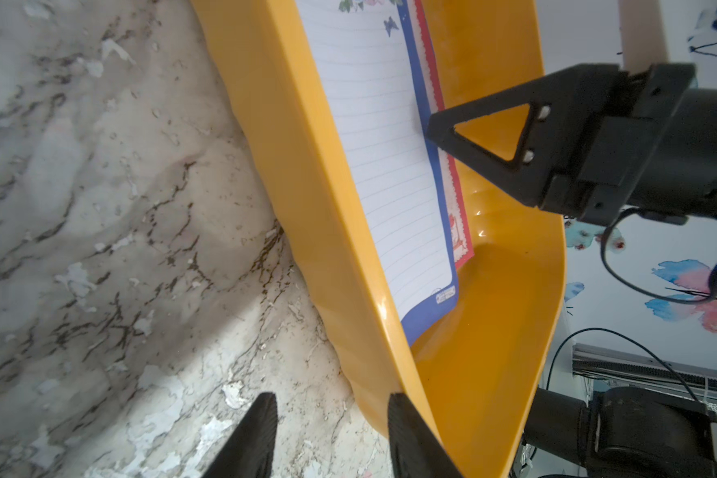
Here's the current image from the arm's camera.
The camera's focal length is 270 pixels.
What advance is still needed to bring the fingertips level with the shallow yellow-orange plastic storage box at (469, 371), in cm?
7.5cm from the fingertips.
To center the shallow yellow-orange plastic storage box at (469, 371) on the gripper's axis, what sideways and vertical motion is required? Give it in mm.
Move 99mm right and 74mm down.
